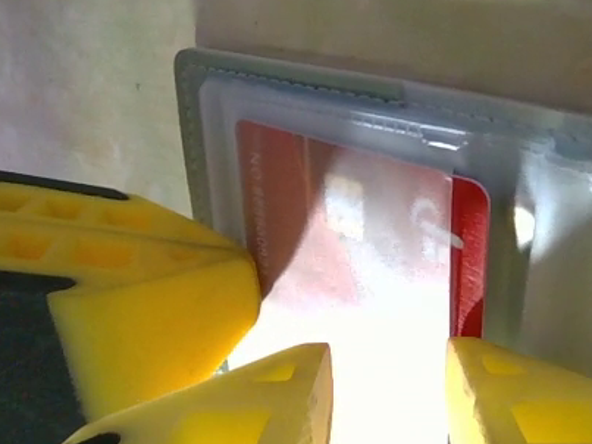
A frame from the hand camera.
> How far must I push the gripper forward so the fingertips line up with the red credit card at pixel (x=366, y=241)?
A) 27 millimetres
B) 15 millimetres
B) 15 millimetres
